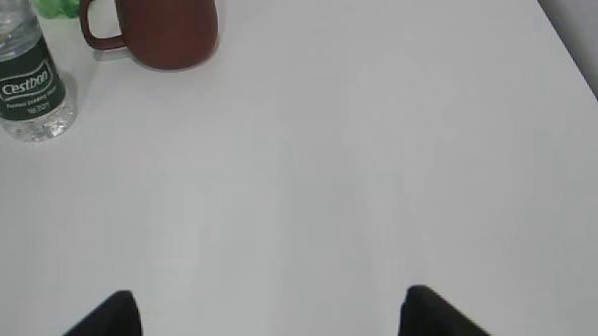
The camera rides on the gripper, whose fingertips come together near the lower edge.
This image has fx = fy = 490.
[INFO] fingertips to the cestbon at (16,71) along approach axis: 0.27 meters
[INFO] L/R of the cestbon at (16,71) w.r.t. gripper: left
